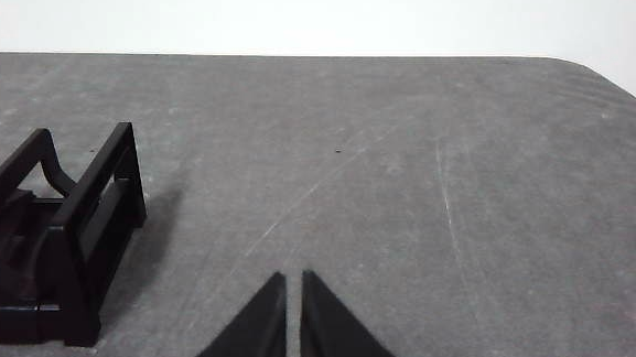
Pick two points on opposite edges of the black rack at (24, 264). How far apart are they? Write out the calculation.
Physical span ≈ 13.1 cm
Edges: (38, 129), (38, 341)
Span in the image = 341 - 129 = 212 px
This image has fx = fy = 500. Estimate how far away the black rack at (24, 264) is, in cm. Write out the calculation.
Distance from the camera = focal length * physical span / span in the image = 500 * 13.1 / 212 = 30.9 cm
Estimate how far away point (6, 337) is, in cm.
26.7
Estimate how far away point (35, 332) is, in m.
0.266
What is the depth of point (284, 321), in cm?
10.9
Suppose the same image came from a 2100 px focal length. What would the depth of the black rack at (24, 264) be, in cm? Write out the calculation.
Distance from the camera = focal length * physical span / span in the image = 2100 * 13.1 / 212 = 129.8 cm
